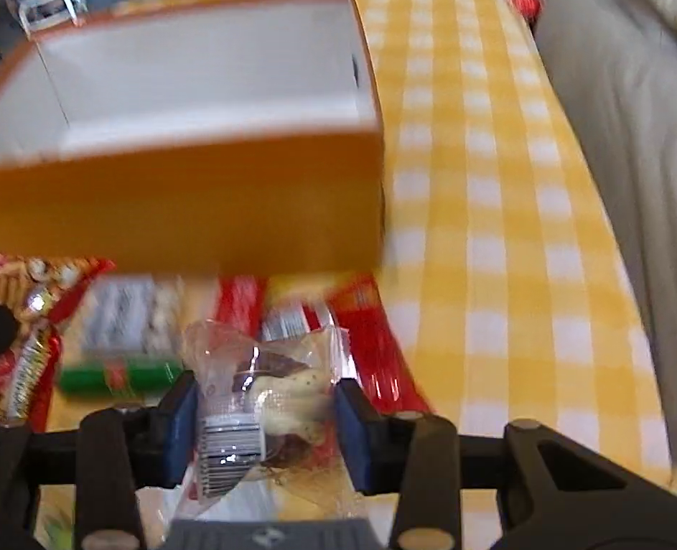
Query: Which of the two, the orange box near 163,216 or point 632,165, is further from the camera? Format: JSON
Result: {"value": "point 632,165"}
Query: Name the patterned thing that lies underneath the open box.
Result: a checkered tablecloth
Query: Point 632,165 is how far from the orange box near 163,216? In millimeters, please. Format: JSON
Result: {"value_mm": 522}
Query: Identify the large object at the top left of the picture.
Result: an open orange box
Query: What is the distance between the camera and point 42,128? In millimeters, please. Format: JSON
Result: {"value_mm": 428}
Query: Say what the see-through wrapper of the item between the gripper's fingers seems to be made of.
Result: clear plastic
